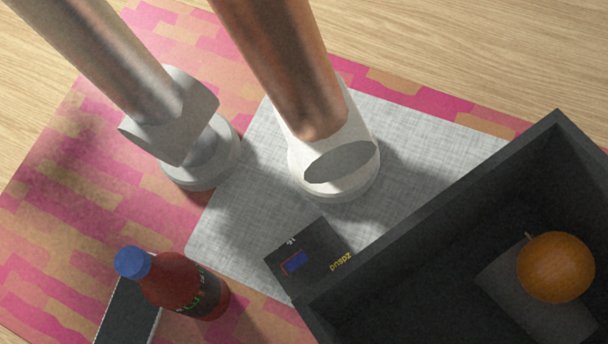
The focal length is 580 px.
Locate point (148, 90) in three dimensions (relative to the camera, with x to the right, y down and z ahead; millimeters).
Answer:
(-166, -87, 619)

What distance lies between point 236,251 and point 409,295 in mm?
231

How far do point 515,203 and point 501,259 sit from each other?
12.4 centimetres

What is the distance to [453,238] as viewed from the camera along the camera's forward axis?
27.24 inches

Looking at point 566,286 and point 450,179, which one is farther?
point 450,179

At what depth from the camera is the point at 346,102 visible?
664 mm

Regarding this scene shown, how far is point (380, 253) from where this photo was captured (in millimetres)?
526

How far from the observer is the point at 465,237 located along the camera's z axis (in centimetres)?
72.5

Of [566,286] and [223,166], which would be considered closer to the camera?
[566,286]

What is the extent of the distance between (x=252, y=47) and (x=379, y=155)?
0.347 meters

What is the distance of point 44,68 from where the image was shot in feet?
5.828

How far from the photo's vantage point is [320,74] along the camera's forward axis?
0.531m

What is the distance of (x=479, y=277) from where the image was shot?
2.132 ft

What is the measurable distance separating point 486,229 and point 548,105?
857 millimetres

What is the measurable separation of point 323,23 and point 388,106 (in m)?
0.912

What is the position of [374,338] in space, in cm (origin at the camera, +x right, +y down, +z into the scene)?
(8.5, 19.9, 70.2)

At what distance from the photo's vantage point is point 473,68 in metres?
1.525

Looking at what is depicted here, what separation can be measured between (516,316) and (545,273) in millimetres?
97

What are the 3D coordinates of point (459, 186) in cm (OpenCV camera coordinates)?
(14.0, 1.3, 52.7)

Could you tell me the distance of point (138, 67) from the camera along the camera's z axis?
0.592 m
